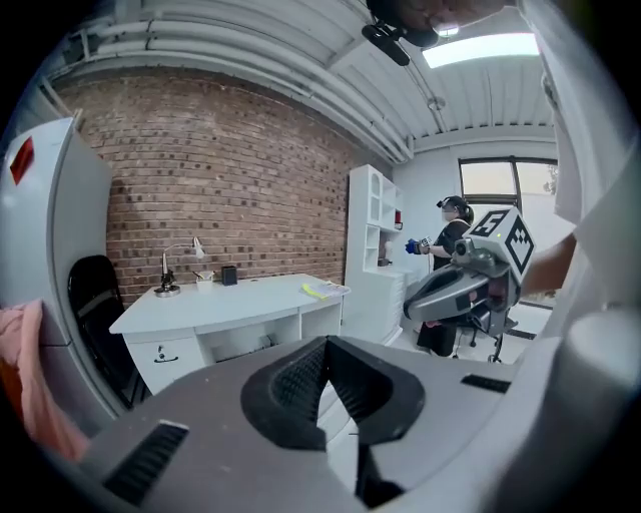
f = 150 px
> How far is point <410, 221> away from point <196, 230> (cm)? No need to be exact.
My estimate is 271 cm.
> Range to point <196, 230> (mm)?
I'd say 835 mm.
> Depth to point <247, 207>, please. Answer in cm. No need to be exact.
104 cm or so.
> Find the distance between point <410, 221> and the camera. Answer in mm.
Its depth is about 2248 mm.
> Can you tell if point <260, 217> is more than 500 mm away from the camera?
Yes.
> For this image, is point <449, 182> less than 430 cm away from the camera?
Yes.
